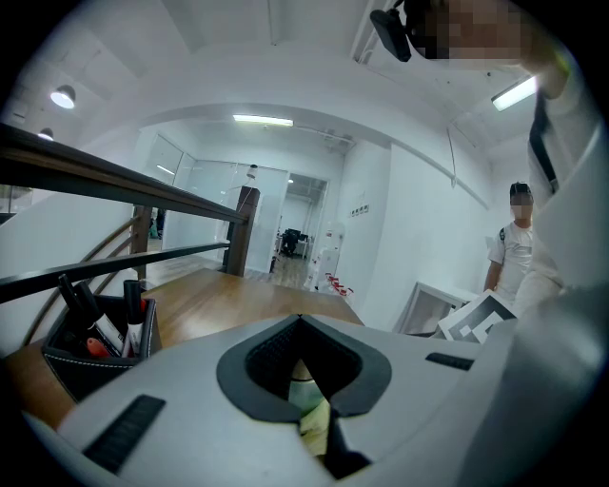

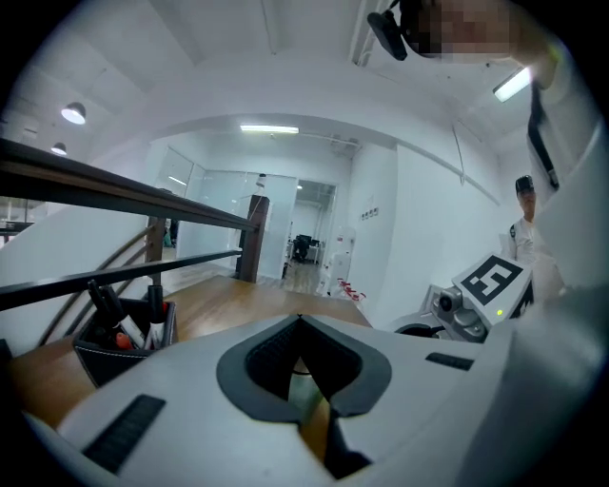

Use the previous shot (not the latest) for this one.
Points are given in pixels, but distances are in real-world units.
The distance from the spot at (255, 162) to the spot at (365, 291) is 343 cm.
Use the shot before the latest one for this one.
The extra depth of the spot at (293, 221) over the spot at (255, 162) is 161 cm.
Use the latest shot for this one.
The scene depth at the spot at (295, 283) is 340 cm.
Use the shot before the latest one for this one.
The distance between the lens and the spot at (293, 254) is 500 cm.
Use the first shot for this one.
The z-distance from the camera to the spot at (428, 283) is 137 cm.
